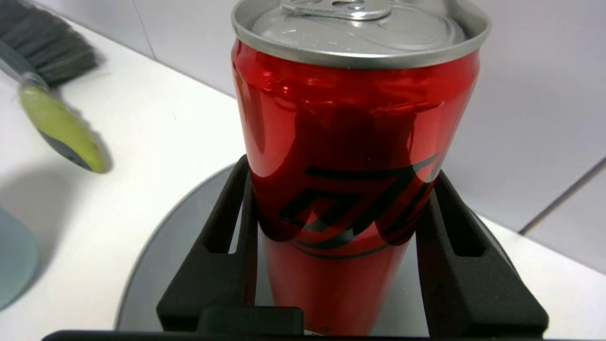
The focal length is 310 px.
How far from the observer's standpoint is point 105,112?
329 mm

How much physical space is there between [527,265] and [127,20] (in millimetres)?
451

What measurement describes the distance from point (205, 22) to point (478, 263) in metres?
0.29

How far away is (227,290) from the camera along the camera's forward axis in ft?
0.26

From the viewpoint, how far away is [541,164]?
7.51 inches

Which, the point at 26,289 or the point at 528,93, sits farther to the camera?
the point at 26,289

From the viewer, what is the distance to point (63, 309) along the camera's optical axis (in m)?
0.20

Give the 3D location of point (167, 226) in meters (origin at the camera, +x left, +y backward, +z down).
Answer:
(0.107, -0.237, 0.040)

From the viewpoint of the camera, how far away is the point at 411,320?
19.6 cm

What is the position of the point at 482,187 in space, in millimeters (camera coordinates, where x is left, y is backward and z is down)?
(-131, -227, 9)

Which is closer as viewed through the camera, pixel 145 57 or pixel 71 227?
pixel 71 227

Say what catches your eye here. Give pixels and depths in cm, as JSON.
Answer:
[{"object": "can", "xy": [355, 118], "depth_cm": 7.5}, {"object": "plate", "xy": [156, 265], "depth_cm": 21.5}]

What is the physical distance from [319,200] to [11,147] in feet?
1.11

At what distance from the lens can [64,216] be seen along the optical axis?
0.24 m

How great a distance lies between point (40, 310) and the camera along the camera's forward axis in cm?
19.7

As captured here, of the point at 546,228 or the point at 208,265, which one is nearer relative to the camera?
the point at 208,265

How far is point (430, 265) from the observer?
3.93 inches
